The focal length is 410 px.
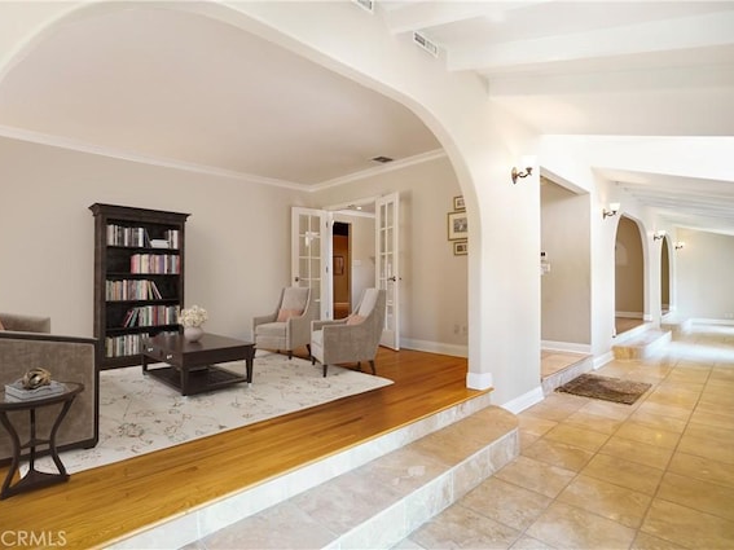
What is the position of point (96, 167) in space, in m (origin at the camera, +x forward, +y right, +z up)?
(5.14, -3.27, 1.30)

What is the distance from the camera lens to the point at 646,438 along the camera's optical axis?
11.1ft

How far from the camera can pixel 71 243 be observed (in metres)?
4.97

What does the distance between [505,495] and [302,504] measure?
4.20ft

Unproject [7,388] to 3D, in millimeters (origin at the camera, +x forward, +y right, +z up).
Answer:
(2080, -1744, -553)

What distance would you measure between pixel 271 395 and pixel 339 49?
268 centimetres

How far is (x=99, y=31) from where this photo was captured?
275 centimetres

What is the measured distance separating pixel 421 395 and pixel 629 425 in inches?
77.6

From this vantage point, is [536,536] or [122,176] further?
[122,176]

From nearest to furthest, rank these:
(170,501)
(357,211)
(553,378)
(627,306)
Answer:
(170,501), (553,378), (357,211), (627,306)

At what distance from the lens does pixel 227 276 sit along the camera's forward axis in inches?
245

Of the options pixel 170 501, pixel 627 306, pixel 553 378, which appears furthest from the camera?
pixel 627 306

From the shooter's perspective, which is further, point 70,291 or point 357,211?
point 357,211

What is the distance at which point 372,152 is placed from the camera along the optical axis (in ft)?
17.5

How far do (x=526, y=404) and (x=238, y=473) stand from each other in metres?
2.92

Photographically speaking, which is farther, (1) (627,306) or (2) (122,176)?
(1) (627,306)

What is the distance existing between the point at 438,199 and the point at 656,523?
3.99m

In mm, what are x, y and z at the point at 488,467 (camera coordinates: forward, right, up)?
(2763, 822, -1298)

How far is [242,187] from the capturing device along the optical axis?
6.41 meters

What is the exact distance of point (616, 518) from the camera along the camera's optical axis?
2.28 meters

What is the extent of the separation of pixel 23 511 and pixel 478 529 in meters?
2.15

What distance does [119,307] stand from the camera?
17.2ft

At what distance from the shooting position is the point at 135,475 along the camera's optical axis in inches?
86.4
